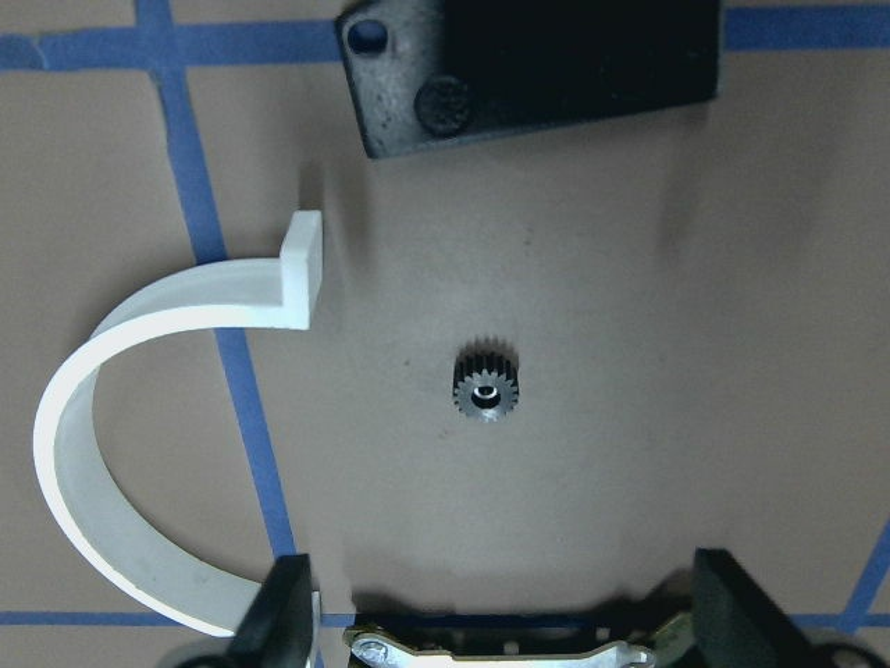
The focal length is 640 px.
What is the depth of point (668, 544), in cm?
25.8
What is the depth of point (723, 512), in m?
0.248
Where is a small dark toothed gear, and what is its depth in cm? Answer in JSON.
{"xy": [487, 383], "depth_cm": 20.4}
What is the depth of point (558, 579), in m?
0.270
